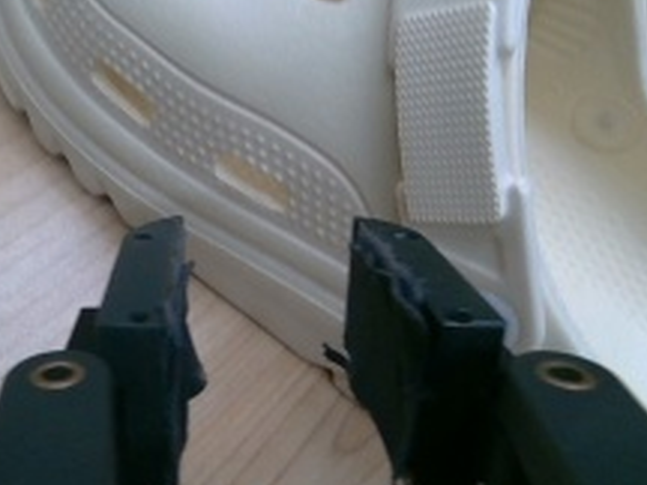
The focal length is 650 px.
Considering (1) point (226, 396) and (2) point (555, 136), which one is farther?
(2) point (555, 136)

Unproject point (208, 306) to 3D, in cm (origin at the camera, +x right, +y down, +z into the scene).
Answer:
(-3.1, 1.7, 16.9)

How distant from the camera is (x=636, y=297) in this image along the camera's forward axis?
0.622ft

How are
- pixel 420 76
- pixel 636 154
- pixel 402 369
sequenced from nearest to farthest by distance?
pixel 402 369 < pixel 420 76 < pixel 636 154

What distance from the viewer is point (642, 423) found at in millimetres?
71

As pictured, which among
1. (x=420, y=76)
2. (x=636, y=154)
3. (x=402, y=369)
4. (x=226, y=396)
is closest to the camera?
(x=402, y=369)

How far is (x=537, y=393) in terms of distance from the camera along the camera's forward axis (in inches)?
2.88

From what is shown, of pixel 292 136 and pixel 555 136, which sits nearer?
pixel 292 136

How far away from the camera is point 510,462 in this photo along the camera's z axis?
7.6cm

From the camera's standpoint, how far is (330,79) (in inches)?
5.18

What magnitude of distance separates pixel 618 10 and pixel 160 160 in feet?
0.372

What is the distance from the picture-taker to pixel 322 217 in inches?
5.61

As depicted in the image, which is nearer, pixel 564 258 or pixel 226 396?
pixel 226 396

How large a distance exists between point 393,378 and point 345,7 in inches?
3.08

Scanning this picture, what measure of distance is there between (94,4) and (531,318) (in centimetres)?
11.3

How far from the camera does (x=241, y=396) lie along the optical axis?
16.3 centimetres

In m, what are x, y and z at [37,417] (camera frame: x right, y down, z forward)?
(-0.029, 0.018, 0.061)

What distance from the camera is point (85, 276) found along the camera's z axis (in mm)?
158

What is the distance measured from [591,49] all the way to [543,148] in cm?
2.8

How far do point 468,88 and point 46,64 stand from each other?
0.099m

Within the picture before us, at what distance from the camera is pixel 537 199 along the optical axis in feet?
0.625

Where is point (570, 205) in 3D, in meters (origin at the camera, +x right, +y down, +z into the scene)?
(0.065, -0.010, 0.192)
